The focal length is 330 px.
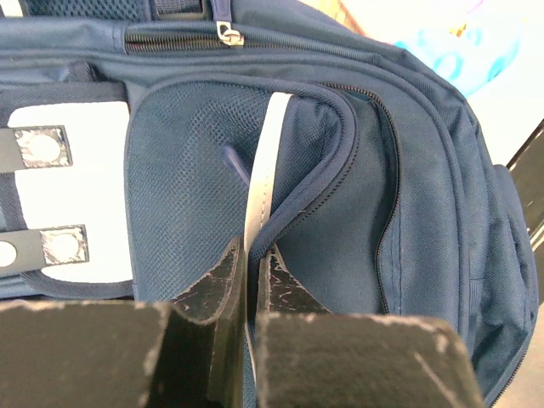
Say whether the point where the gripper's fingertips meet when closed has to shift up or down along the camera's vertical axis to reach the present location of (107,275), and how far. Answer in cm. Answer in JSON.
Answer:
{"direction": "down", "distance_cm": 2.5}

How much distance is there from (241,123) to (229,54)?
0.046 m

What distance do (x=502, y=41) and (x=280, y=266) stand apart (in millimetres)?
322

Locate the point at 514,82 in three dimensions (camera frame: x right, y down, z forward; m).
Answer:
(0.221, -0.112, 0.298)

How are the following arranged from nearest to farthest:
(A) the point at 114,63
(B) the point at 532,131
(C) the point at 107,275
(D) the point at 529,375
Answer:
(A) the point at 114,63 → (C) the point at 107,275 → (B) the point at 532,131 → (D) the point at 529,375

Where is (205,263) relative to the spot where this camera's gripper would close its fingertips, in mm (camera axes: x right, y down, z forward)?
(-26, 11, 14)

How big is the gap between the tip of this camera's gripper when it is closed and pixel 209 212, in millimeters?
30

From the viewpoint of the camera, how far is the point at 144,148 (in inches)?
6.59

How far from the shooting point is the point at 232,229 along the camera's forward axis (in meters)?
0.162

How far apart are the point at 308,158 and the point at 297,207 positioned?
0.100ft

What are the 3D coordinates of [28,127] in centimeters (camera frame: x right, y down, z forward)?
(-13.1, -4.3, 17.7)

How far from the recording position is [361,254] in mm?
184

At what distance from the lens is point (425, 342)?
3.2cm

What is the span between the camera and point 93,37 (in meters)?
0.173

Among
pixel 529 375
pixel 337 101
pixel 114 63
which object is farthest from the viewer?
pixel 529 375

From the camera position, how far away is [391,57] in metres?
0.181

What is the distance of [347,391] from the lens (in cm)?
2.9

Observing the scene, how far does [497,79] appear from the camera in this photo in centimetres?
29.7

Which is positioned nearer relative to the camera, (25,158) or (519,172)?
(25,158)

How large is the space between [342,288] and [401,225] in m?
0.047

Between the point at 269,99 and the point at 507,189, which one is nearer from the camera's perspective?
the point at 269,99

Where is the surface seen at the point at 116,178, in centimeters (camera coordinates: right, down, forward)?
(-8.9, -1.6, 19.0)

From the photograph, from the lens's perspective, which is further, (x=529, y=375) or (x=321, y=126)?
(x=529, y=375)

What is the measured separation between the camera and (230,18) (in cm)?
17.5

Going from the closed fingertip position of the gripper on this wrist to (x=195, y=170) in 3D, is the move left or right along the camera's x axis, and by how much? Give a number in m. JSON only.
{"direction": "left", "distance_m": 0.030}

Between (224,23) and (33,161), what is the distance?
5.06 inches

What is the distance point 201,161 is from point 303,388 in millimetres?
140
